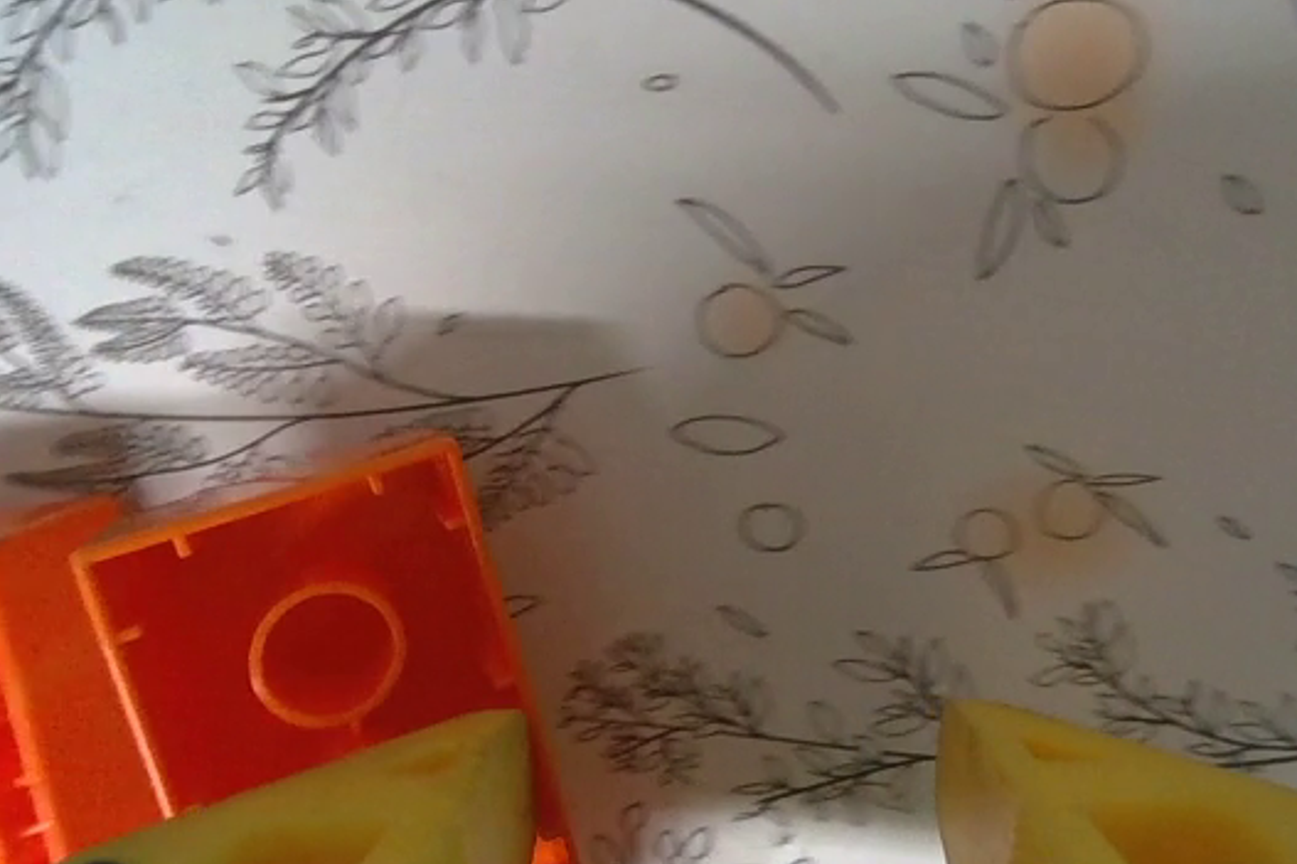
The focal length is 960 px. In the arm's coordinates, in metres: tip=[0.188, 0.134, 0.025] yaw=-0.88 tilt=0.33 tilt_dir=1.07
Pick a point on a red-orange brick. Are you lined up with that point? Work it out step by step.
Red-orange brick: at (326, 643)
Spot straight below the gripper: (752, 684)
Error right in the picture ≈ -0.045 m
Error up in the picture ≈ 0.007 m
Picture right, in the arm's axes = (cos(yaw), sin(yaw)) = (cos(-0.88), sin(-0.88)) = (0.637, -0.771)
Picture up, in the arm's axes = (-sin(yaw), cos(yaw)) = (0.771, 0.637)
Move = error right · picture right + error up · picture up = -0.045 · (0.637, -0.771) + 0.007 · (0.771, 0.637) = (-0.023, 0.039) m
New position = tip + move = (0.188, 0.134) + (-0.023, 0.039) = (0.165, 0.173) m
Distance to move = √((-0.023)² + 0.039²) = 0.045 m
Lined up (within 0.02 m)? 0.045 ≥ 0.02, so no
